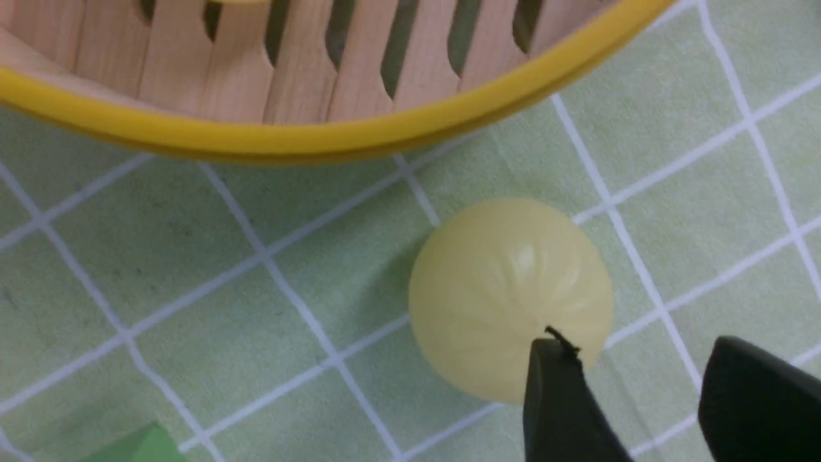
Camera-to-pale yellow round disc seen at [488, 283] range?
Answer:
About 0.143 m.
